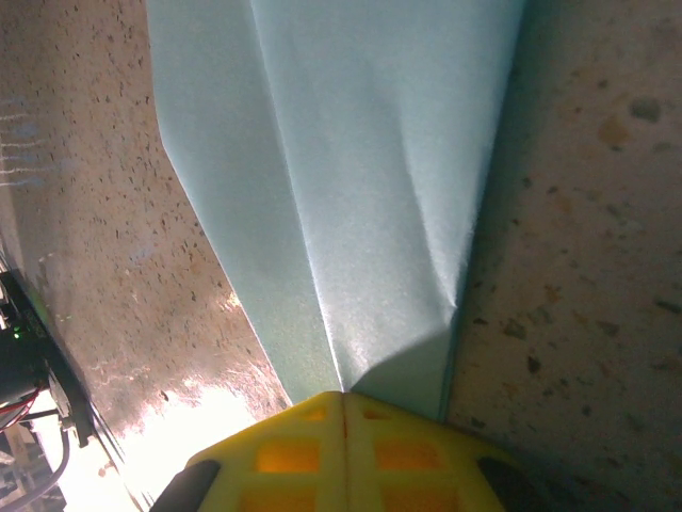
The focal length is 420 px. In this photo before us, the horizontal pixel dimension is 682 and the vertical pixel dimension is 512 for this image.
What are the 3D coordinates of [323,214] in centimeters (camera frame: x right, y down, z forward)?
(-0.4, -0.9, 8.1)

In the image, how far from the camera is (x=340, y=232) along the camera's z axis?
79 mm

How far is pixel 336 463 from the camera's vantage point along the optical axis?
6.3 cm

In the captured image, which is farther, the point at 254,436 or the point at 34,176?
the point at 34,176

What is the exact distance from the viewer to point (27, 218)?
28.9 centimetres

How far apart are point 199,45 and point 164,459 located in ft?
0.673

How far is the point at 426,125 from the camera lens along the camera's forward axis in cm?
6.0

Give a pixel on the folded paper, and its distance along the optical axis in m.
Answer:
(341, 192), 0.076 m

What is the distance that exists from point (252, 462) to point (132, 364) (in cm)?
17.0

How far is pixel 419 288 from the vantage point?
6.9 centimetres

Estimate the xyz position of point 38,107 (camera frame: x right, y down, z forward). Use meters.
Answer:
(-0.142, -0.072, 0.193)

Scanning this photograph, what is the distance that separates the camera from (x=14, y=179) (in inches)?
11.06

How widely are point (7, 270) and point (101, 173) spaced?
38.0 centimetres

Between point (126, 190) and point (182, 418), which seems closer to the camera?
point (126, 190)

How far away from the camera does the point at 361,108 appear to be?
0.222 feet

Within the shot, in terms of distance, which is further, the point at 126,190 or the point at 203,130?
the point at 126,190

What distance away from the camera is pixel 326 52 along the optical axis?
0.069 m

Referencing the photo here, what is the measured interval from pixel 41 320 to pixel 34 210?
165 millimetres
